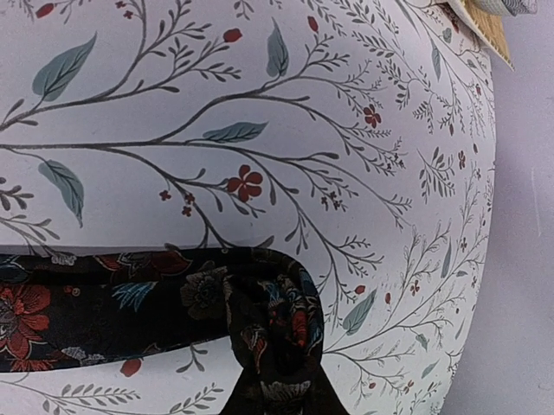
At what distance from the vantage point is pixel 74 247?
0.091m

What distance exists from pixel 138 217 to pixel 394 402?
0.812ft

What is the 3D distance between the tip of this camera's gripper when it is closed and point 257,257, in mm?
44

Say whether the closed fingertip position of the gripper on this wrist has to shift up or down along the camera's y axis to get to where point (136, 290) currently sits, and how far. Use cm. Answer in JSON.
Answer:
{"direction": "up", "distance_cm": 2.2}

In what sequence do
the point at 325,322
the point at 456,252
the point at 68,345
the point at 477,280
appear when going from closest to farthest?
the point at 68,345
the point at 325,322
the point at 456,252
the point at 477,280

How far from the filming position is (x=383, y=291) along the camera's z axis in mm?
177

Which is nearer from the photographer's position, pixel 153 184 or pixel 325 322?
pixel 153 184

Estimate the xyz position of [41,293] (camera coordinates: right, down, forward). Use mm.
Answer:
(-80, 30, 74)

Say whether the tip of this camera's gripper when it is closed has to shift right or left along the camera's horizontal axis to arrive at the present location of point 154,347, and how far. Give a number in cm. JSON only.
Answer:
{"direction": "left", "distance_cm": 4.9}

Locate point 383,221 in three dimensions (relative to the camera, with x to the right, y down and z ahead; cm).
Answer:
(6.4, 1.0, 17.2)

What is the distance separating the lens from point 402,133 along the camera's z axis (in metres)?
0.180

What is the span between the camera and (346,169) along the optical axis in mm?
154

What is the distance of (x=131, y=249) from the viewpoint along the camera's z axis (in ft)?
0.335

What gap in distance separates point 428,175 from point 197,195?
16.5 centimetres

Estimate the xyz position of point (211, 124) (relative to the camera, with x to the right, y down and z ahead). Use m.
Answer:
(-0.027, -0.033, 0.116)

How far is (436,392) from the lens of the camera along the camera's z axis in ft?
0.816

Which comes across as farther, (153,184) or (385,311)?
(385,311)

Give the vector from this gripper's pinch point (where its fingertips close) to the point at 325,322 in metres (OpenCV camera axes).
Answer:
(0.025, 0.012, 0.060)

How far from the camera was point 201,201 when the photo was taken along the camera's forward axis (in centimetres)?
11.6

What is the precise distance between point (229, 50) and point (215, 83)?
0.059 feet

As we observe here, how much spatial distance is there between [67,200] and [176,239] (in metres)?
0.046

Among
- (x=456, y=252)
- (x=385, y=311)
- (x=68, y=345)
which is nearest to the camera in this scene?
(x=68, y=345)

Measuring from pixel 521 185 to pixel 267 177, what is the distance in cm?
35.2

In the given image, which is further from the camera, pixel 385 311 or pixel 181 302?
pixel 385 311

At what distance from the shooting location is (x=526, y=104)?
291 mm

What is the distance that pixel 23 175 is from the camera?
0.259 feet

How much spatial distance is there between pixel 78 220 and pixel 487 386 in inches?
17.12
